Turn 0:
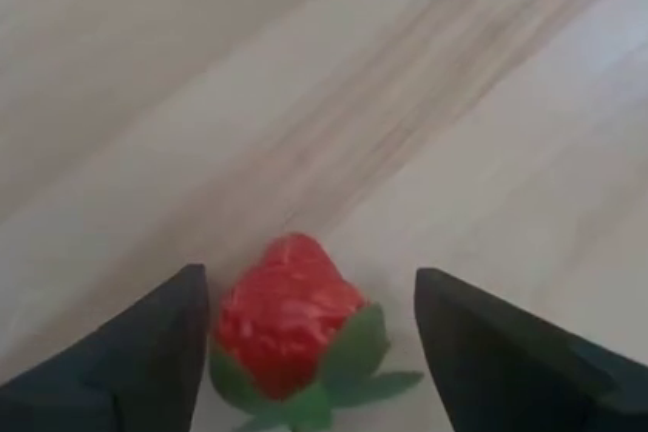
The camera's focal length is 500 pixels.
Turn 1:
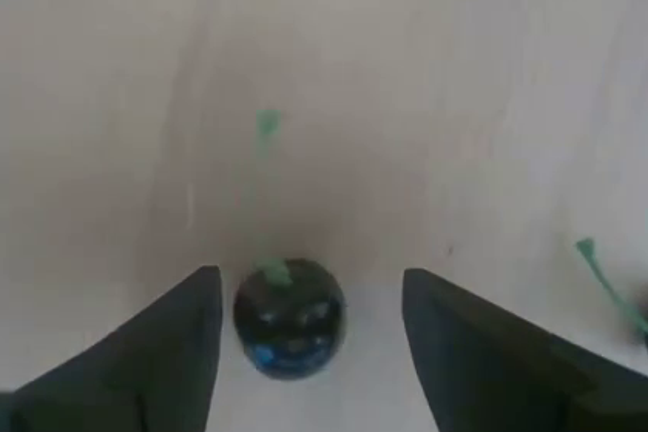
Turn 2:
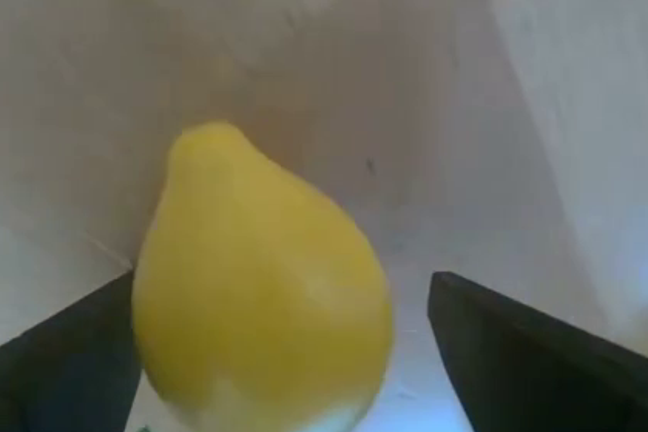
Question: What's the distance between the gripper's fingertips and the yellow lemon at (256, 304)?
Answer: 1.5 inches.

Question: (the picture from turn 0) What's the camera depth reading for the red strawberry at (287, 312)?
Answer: 3.7 inches.

